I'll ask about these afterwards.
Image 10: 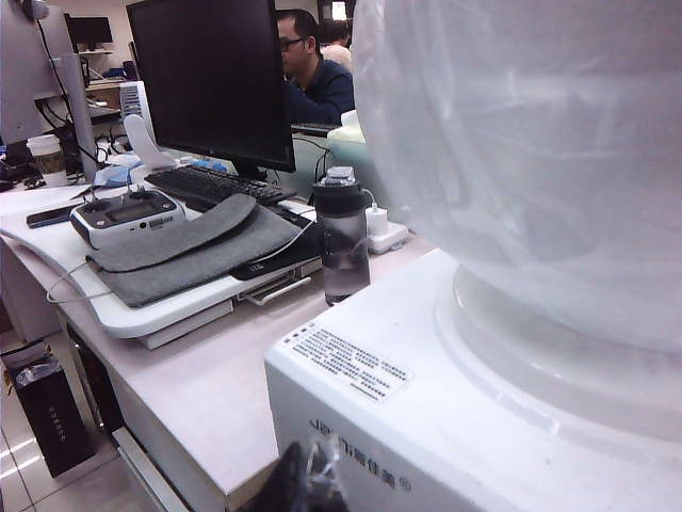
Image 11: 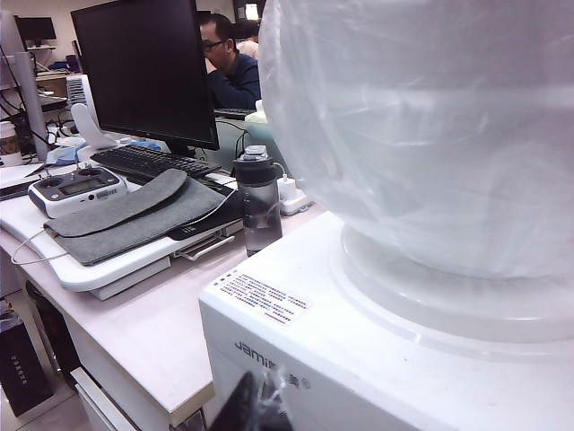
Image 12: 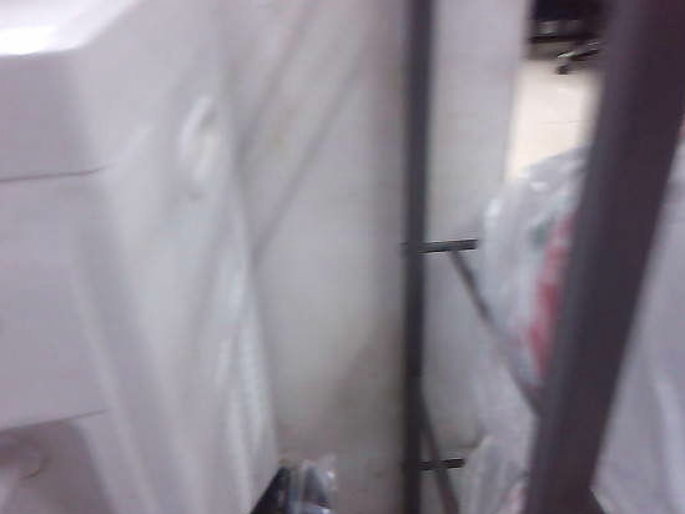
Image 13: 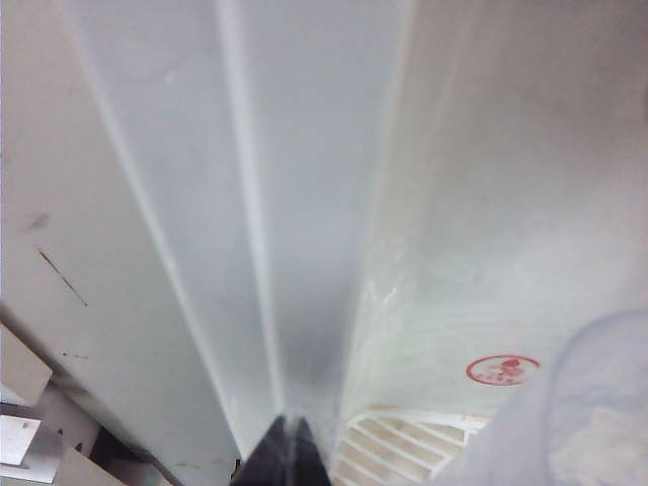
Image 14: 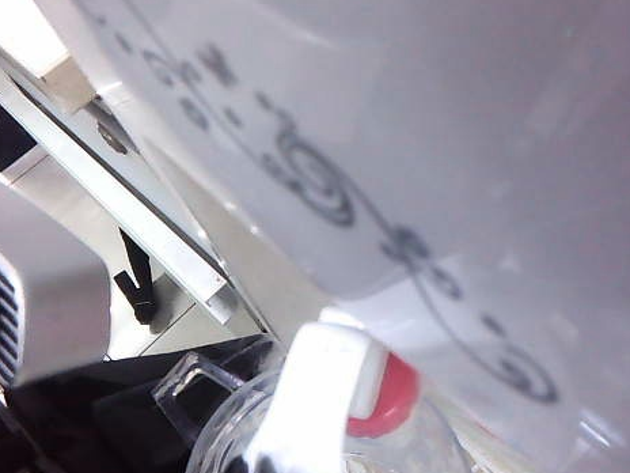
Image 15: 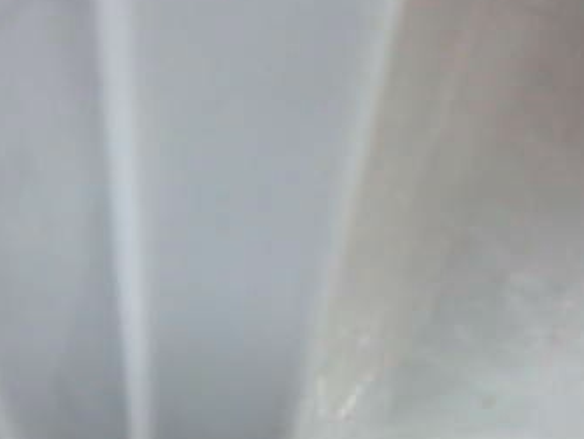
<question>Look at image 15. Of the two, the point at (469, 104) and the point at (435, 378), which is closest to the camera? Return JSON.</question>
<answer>{"answer": "point at (469, 104)"}</answer>
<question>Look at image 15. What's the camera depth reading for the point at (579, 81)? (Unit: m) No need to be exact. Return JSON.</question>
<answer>{"answer_m": 0.09}</answer>
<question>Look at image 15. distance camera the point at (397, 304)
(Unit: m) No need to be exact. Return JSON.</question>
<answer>{"answer_m": 0.12}</answer>
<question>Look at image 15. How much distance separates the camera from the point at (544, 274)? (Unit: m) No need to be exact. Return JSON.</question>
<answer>{"answer_m": 0.11}</answer>
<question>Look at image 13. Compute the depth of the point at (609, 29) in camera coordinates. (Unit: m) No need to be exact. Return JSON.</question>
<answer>{"answer_m": 0.08}</answer>
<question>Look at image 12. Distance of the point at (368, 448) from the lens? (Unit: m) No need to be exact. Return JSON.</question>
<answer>{"answer_m": 0.70}</answer>
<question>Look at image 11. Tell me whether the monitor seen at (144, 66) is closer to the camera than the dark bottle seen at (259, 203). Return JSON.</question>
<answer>{"answer": false}</answer>
